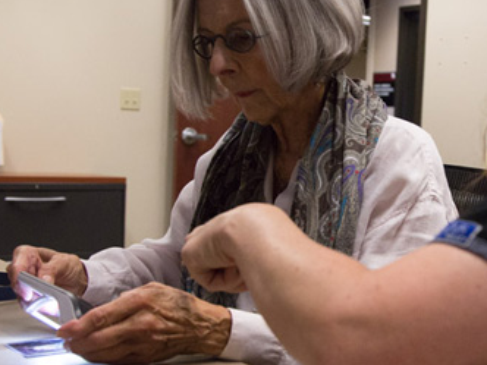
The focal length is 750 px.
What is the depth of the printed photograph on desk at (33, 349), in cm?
101.3
